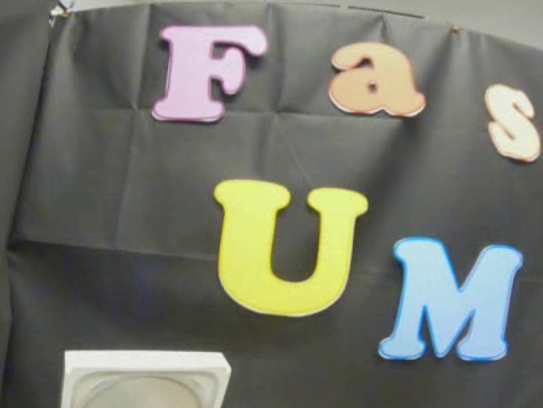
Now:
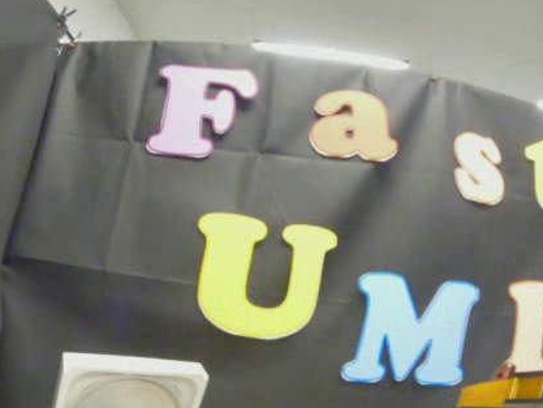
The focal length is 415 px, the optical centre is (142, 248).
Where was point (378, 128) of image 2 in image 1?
[402, 81]
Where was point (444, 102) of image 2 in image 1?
[469, 53]
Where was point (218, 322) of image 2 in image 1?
[242, 300]
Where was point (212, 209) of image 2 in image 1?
[229, 175]
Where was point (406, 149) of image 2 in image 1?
[435, 102]
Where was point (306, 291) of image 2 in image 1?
[337, 261]
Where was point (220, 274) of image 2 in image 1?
[242, 247]
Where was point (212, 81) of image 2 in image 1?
[218, 40]
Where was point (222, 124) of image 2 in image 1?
[232, 84]
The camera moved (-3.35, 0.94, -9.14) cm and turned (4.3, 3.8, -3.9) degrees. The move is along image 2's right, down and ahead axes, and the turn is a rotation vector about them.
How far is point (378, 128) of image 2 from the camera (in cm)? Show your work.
Match in image 1: (402, 81)
Lens distortion: too large to triangulate
Estimated depth ~ 105.5 cm
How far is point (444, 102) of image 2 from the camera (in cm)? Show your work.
Match in image 1: (469, 53)
Lens distortion: too large to triangulate
Estimated depth ~ 100.8 cm
